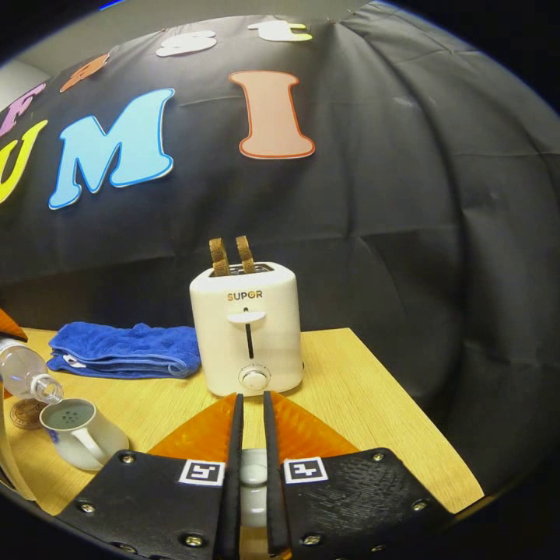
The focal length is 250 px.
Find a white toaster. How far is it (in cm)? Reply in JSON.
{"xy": [246, 313], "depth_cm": 25.0}
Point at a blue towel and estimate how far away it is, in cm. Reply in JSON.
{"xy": [98, 351], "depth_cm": 36.8}
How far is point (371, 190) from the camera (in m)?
0.429
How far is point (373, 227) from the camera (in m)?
0.441
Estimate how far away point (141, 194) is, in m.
0.443
